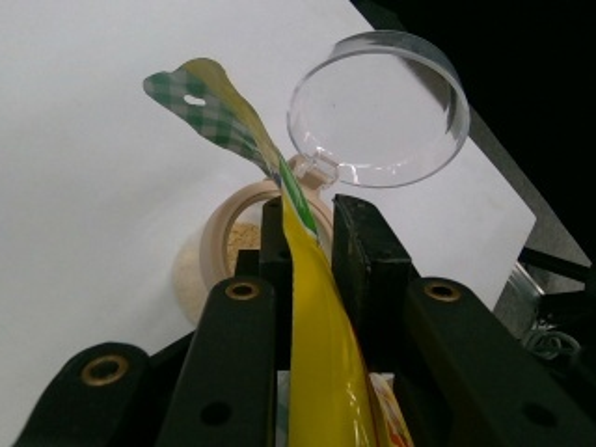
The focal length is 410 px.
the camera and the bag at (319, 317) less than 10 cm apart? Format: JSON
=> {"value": true}
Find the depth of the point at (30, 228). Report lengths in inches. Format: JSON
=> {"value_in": 9.2}
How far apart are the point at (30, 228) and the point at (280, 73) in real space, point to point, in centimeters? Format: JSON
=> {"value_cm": 23.1}
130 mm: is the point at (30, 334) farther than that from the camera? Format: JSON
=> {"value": true}
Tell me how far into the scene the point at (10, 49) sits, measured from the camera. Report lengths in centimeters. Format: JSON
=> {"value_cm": 25.5}
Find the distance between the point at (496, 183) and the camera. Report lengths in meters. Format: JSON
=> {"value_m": 0.449}
